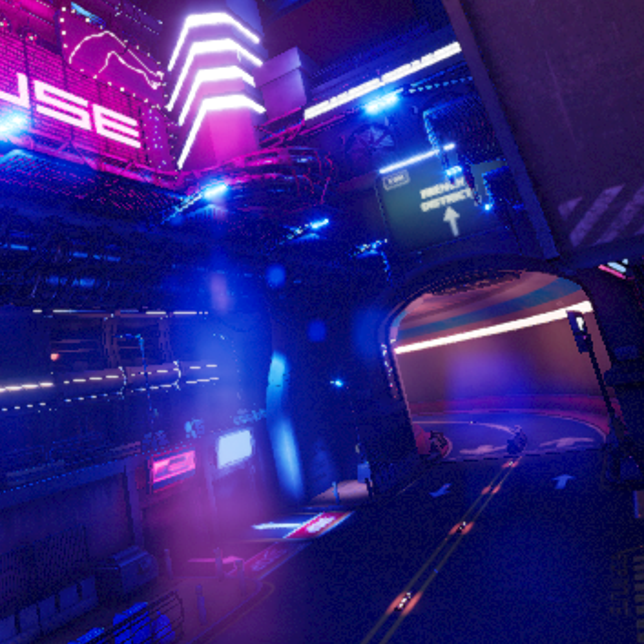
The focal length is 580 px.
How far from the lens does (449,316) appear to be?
6972 centimetres

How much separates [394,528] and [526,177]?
2274 centimetres

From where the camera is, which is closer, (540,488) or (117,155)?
(540,488)

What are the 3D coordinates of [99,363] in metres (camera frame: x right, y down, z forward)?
(-12.82, 2.35, 32.33)

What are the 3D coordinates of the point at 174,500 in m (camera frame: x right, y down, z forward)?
(-7.18, 8.30, 28.20)

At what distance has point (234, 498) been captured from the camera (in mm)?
32597

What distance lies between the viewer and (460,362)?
72.6 metres

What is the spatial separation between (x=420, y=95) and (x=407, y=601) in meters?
32.2

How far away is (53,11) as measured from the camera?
32.6m

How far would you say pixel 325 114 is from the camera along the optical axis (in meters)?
40.7

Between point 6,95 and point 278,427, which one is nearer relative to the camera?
point 6,95

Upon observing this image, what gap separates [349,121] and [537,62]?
3764 centimetres

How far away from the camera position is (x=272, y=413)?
34.4 metres

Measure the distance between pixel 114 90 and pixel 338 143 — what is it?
1673cm

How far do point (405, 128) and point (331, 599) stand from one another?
3096 cm

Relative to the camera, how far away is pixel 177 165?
43.3m

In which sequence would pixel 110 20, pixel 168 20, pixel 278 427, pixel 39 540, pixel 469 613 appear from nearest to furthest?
1. pixel 469 613
2. pixel 39 540
3. pixel 278 427
4. pixel 110 20
5. pixel 168 20

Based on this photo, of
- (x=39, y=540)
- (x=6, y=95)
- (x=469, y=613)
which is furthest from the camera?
(x=6, y=95)

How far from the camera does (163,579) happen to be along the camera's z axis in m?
23.8

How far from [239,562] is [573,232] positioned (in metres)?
17.2

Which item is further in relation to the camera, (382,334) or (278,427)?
(382,334)

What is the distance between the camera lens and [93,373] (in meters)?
30.6

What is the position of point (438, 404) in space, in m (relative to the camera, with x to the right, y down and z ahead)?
(13.18, 9.20, 75.78)
